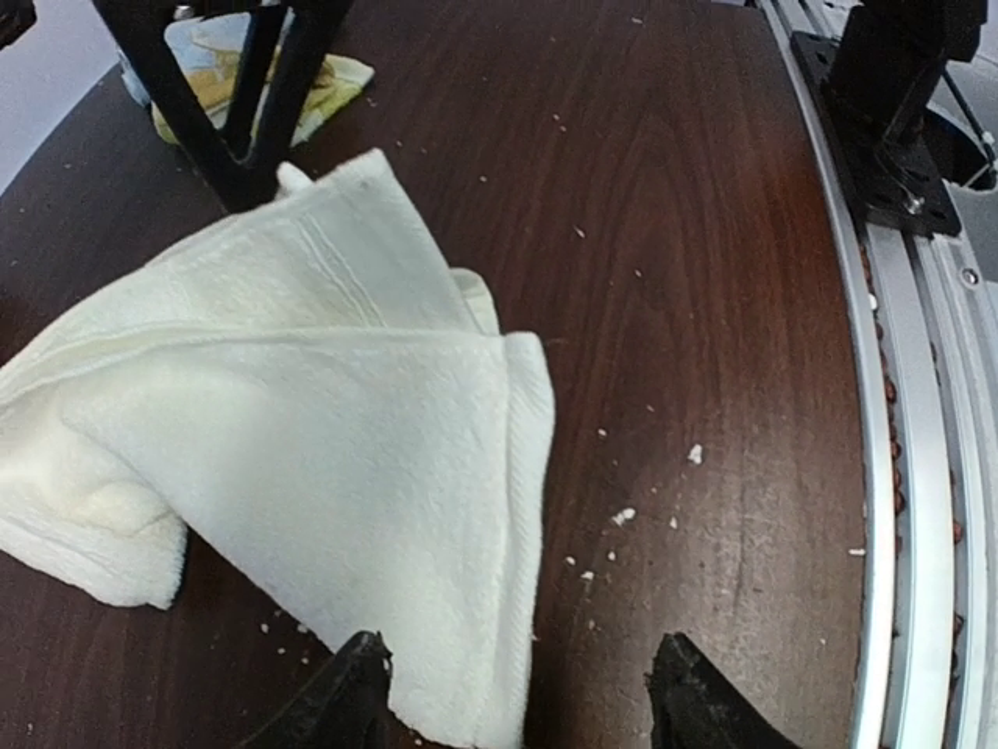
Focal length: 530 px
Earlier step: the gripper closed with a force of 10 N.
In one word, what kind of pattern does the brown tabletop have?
Woodgrain
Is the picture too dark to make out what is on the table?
No, the scene is lit well enough to see the things on the table clearly.
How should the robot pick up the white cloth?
Pinch a raised edge or fold of the cloth and lift it slowly so it doesn't drag the crumbs around.
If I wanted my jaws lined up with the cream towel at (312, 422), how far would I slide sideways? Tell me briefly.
5.9cm to the left, roughly.
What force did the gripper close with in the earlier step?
The gripper closed with a force of 10 N.
